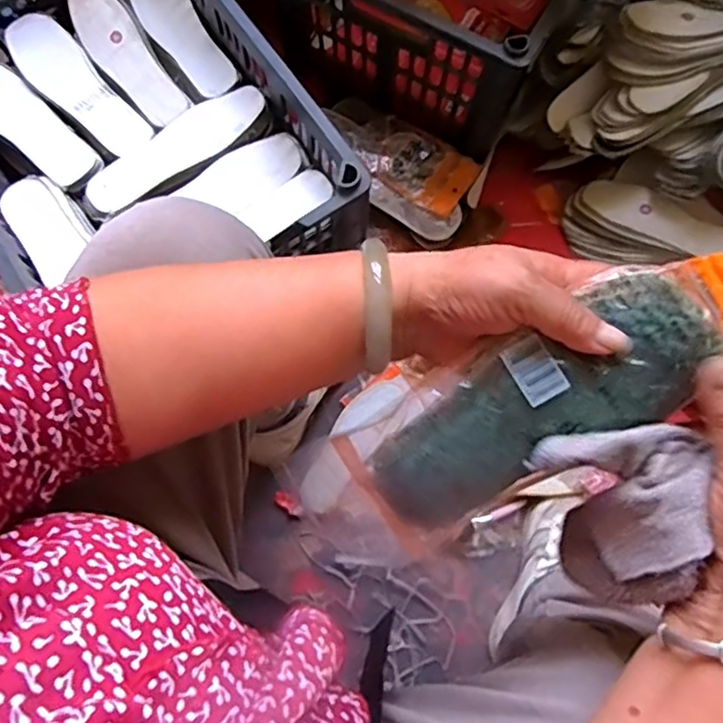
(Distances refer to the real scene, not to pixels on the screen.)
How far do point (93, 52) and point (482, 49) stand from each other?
0.47 meters

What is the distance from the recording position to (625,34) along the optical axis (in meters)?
0.71

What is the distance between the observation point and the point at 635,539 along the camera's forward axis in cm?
32.2

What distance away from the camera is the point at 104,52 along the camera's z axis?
724mm

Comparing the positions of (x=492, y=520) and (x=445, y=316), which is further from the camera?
(x=492, y=520)

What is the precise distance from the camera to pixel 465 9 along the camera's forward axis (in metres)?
0.84

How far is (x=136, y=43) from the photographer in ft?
2.37

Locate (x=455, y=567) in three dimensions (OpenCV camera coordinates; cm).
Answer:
(11.6, 24.9, 80.8)

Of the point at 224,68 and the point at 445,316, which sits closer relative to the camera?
the point at 445,316

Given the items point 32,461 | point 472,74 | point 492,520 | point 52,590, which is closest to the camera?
point 52,590

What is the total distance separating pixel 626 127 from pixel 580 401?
1.867 feet

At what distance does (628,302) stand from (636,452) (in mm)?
73

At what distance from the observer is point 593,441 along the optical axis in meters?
0.31

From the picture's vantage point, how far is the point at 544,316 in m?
0.30

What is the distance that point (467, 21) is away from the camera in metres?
0.85

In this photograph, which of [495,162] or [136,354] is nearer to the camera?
[136,354]

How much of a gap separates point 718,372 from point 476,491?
131 mm

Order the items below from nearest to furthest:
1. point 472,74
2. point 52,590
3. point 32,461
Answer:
point 52,590, point 32,461, point 472,74

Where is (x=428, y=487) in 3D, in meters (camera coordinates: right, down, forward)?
(0.036, 0.065, 0.345)

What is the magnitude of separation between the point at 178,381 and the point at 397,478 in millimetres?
128

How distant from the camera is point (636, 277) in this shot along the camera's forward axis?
30.9 centimetres

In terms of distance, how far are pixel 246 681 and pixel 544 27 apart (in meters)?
0.65

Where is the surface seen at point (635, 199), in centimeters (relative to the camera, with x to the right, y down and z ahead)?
(37.6, -22.6, 84.6)
